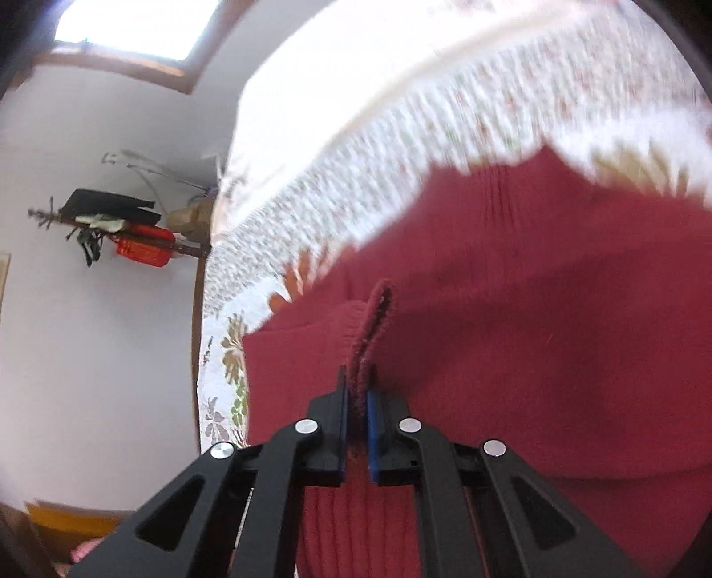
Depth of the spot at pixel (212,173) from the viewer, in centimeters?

I'd estimate 200.5 centimeters.

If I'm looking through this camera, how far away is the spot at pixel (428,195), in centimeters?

About 23.6 centimeters from the camera.

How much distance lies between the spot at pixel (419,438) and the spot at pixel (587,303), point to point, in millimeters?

approx 153 millimeters

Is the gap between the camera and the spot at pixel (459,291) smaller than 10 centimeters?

No.

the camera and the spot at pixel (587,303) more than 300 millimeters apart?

No.

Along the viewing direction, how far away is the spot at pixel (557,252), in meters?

It's roughly 0.152 meters from the lens.

